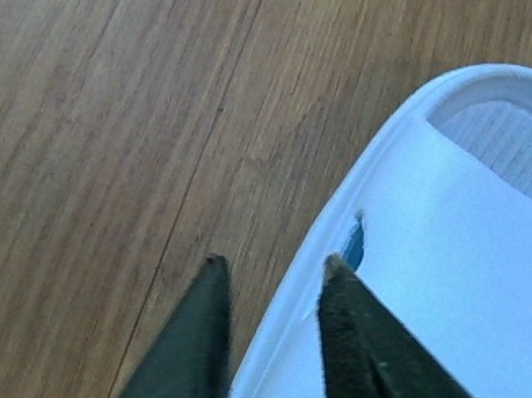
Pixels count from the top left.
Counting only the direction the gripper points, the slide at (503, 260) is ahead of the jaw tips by 1.5in.
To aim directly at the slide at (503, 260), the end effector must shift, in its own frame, down.
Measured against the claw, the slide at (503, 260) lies right.
